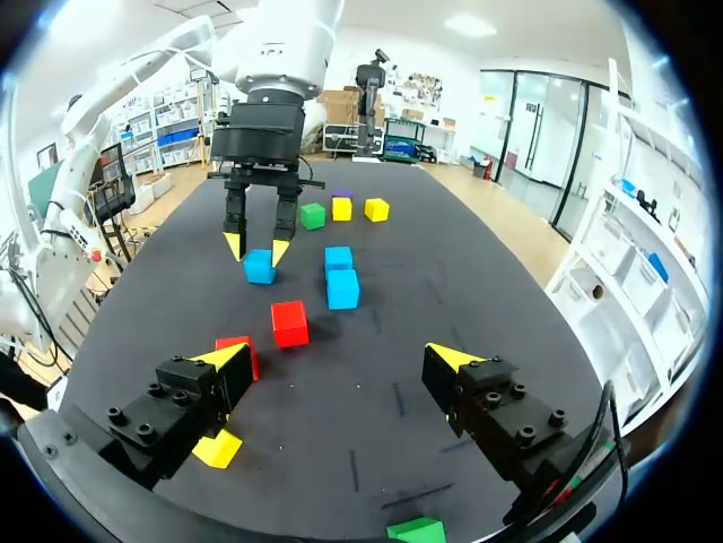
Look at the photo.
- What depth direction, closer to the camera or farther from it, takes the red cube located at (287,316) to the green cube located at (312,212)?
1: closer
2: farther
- 2: farther
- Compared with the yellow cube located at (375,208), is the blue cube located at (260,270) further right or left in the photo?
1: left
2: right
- 1: left
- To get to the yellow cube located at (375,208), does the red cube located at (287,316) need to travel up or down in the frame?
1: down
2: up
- 2: up
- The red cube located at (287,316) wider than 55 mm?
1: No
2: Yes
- 1: No
